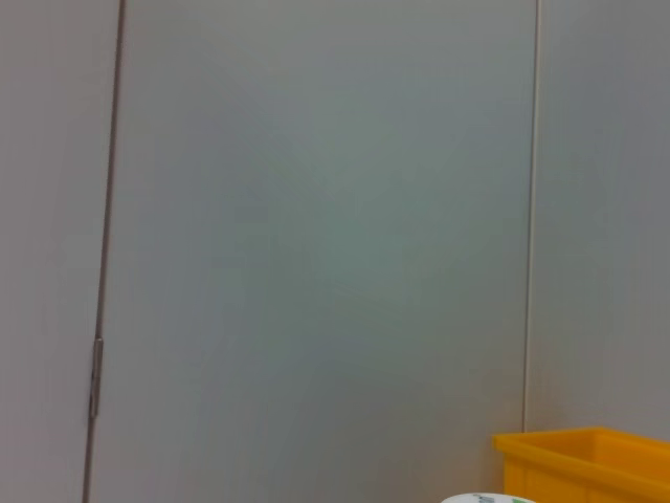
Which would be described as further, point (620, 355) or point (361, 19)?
point (620, 355)

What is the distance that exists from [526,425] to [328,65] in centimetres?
38.0

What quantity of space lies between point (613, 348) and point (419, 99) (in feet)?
1.22

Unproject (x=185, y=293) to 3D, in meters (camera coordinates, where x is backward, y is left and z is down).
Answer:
(-0.424, 0.095, 0.027)

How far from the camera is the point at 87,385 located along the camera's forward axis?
38.9 centimetres

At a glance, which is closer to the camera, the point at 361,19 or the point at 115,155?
the point at 115,155

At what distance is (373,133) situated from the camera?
20.41 inches

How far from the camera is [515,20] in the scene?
0.63 metres

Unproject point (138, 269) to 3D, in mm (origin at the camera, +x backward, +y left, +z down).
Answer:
(-408, 121, 10)

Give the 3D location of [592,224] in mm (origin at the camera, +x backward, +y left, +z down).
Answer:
(-692, -283, -31)

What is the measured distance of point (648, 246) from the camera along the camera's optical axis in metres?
0.76

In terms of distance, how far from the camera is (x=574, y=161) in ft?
2.22

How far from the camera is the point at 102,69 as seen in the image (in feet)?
1.31

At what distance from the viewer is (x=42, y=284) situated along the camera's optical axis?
0.38m

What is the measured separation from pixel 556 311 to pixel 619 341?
12.4cm

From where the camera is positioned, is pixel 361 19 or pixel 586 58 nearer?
pixel 361 19

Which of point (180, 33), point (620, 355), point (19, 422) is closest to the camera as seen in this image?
point (19, 422)

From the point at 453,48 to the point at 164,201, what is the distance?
310 mm

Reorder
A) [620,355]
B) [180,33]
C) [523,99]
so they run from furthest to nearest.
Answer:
1. [620,355]
2. [523,99]
3. [180,33]

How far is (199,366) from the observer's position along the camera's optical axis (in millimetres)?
428

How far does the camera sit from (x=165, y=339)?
41.6cm

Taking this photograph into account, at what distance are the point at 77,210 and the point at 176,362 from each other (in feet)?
0.38

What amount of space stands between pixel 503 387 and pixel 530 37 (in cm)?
34.6
